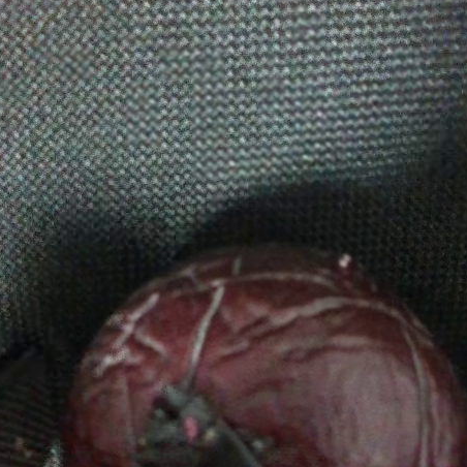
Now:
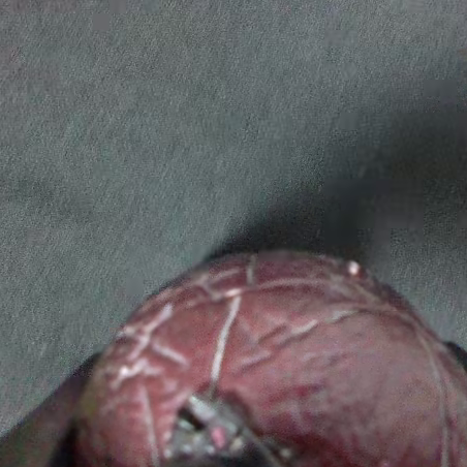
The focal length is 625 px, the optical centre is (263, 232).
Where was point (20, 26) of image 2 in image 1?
out of view
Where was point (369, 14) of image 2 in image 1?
out of view
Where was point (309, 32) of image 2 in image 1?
out of view
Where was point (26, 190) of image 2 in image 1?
out of view
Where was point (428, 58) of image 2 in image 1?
out of view
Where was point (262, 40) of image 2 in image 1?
out of view
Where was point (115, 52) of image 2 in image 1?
out of view
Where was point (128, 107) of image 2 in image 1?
out of view
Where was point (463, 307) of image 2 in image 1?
out of view
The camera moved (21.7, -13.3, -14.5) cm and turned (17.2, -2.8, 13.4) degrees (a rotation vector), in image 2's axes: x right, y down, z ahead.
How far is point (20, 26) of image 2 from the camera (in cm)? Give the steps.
Same point in image 1: out of view, so can't triangulate
Depth: about 25.5 cm
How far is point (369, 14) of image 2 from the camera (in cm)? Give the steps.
Same point in image 1: out of view, so can't triangulate
Depth: about 25.9 cm
